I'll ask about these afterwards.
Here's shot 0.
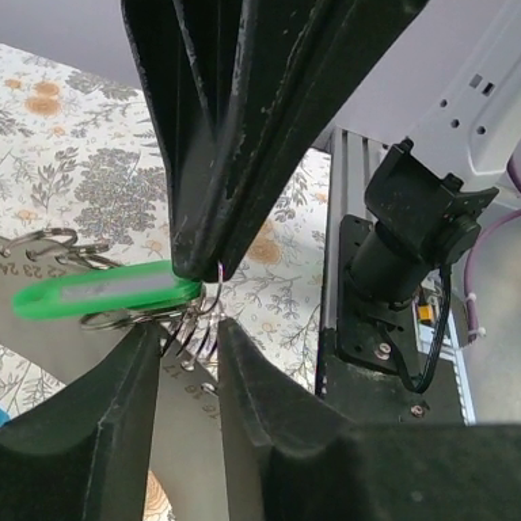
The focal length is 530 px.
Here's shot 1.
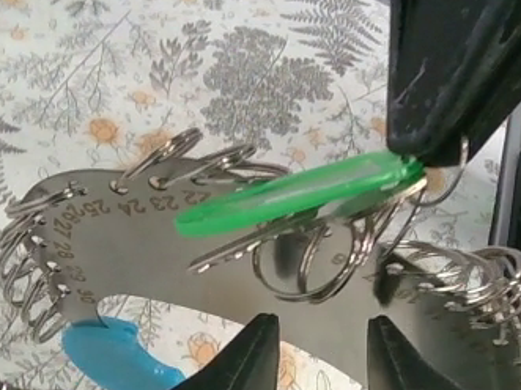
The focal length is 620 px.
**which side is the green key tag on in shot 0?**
Left

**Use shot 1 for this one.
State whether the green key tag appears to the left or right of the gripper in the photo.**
Right

